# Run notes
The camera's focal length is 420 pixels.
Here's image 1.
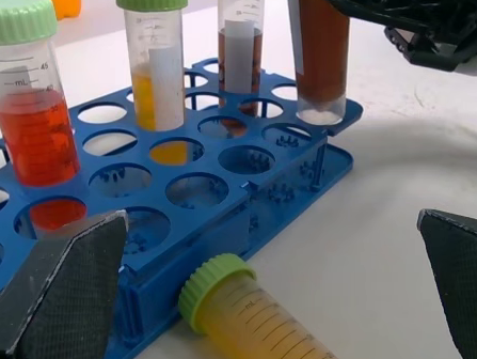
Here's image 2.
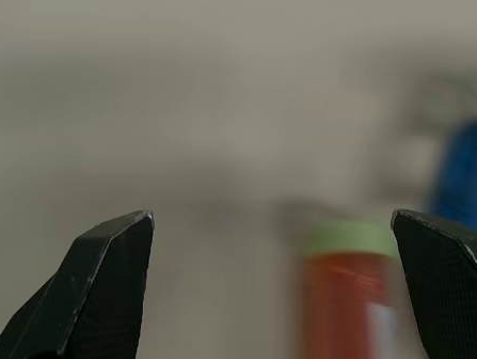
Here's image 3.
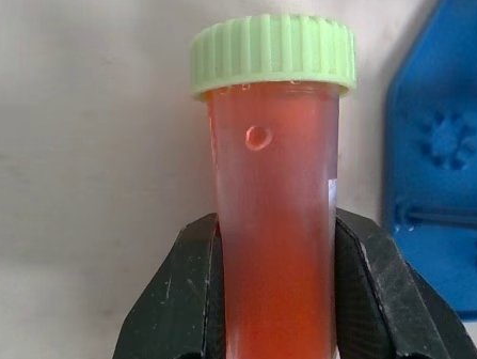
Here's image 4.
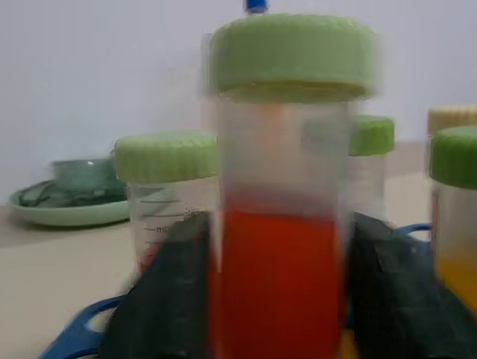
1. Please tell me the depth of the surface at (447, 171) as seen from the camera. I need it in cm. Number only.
10.6
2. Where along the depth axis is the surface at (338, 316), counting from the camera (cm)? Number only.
8.7
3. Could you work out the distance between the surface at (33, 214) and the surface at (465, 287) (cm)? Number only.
43.1
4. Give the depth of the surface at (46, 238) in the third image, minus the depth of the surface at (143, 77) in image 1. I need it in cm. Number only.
-11.9
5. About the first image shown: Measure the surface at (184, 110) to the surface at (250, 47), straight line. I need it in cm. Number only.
6.3
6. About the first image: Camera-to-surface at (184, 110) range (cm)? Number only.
24.3
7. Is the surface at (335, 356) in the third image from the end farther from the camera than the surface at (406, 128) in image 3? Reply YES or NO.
YES.
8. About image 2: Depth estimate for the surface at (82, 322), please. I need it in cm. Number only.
6.2
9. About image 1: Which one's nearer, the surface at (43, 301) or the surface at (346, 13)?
surface at (43, 301)
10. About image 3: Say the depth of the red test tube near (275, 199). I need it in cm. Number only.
7.9
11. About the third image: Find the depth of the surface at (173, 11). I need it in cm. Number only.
10.8
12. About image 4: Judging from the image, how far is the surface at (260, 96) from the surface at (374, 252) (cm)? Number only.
3.7
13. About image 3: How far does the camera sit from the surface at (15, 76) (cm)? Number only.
10.1
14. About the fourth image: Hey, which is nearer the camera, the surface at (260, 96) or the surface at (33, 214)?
surface at (260, 96)
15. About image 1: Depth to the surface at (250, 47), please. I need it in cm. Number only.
26.8
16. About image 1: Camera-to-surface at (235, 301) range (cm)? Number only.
17.3
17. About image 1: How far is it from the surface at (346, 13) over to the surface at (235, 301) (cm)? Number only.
13.6
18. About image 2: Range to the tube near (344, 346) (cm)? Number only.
15.2
